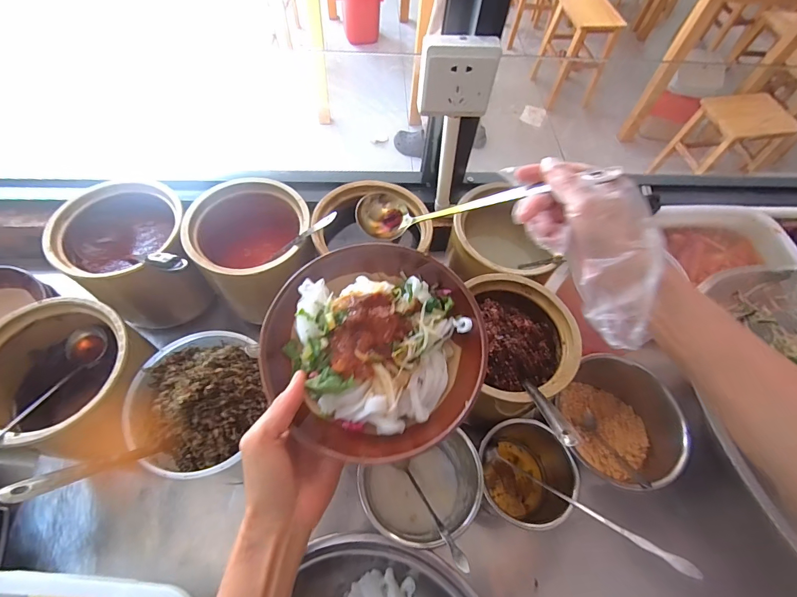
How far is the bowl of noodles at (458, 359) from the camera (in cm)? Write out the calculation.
Endpoints: (259, 352), (487, 352)
True size: about 19.4 cm
Size in pixels = 487 - 259 = 228 px
Focal length: about 390 px
Distance = focal length * true size / size in pixels = 390 * 19.4 / 228 = 33.2 cm
